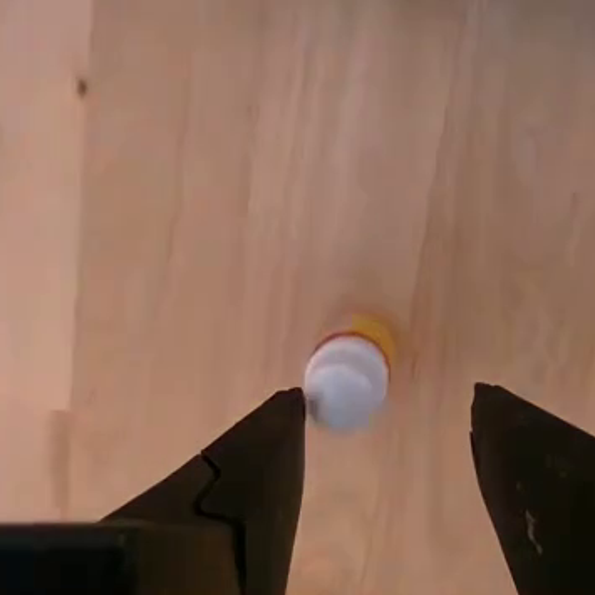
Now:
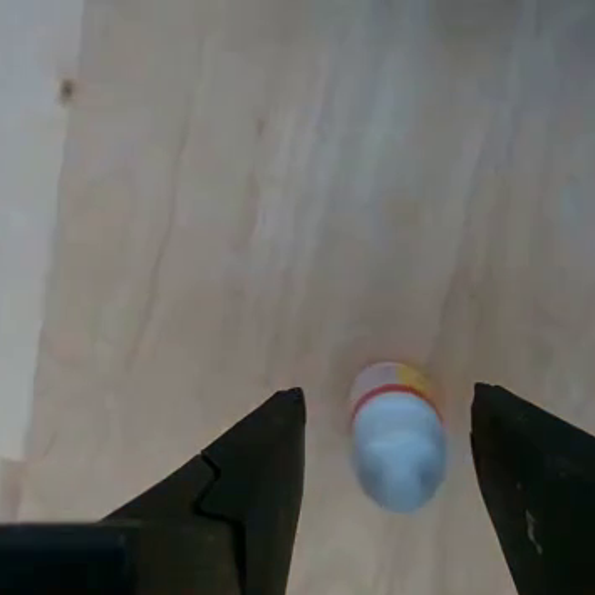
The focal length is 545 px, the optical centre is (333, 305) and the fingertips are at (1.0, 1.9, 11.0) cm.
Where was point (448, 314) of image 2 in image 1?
[424, 265]
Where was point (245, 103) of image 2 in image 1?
[235, 89]
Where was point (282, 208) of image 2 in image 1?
[272, 183]
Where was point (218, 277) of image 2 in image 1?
[221, 247]
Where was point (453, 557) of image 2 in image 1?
[445, 483]
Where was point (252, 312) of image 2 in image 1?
[251, 275]
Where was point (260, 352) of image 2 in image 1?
[261, 309]
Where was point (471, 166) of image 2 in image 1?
[439, 129]
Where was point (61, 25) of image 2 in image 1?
[72, 30]
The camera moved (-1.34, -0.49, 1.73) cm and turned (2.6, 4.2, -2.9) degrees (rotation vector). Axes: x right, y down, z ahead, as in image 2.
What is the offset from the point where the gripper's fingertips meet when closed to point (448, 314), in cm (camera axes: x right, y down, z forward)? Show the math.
Same point in image 1: (424, 265)
Lens distortion: small
With the camera's turn undone = (424, 265) rotated by (-2.6, -4.2, 2.9) degrees = (384, 294)
Disparity in x = 384 - 448 = -64 px
Pixels from centre = 384 - 333 = 51 px
Depth = (focal length × move right - pixels from centre × move ahead) / disparity = (545 × (-1.34) - 51 × 1.73) / (-64) = (-730.3 - 88.23) / (-64) = -818.53 / (-64) = 12.8 cm
Right of the camera = (x - centre x) × depth / focal length = (448 - 333) × 12.8 / 545 = 2.7 cm
Down from the camera = (y - centre y) × depth / focal length = (314 - 305) × 12.8 / 545 = 0.2 cm
From the fingertips = (right, down, depth) - fingertips = (2.7, 0.2, 12.8) - (1.0, 1.9, 11.0) = (1.7, -1.7, 1.8) cm
Between the fingers? no
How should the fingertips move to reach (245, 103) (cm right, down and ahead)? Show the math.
Same point in image 1: (235, 89)
Lens distortion: small
With the camera's turn undone = (235, 89) rotated by (-2.6, -4.2, 2.9) degrees = (206, 108)
Disparity in x = 206 - 245 = -39 px
Pixels from centre = 206 - 333 = -127 px
Depth = (focal length × move right - pixels from centre × move ahead) / disparity = (545 × (-1.34) - (-127) × 1.73) / (-39) = (-730.3 - (-219.71)) / (-39) = -510.59 / (-39) = 13.1 cm
Right of the camera = (x - centre x) × depth / focal length = (245 - 333) × 13.1 / 545 = -2.1 cm
Down from the camera = (y - centre y) × depth / focal length = (103 - 305) × 13.1 / 545 = -4.9 cm
From the fingertips = (right, down, depth) - fingertips = (-2.1, -4.9, 13.1) - (1.0, 1.9, 11.0) = (-3.1, -6.8, 2.1) cm
Between the fingers? no
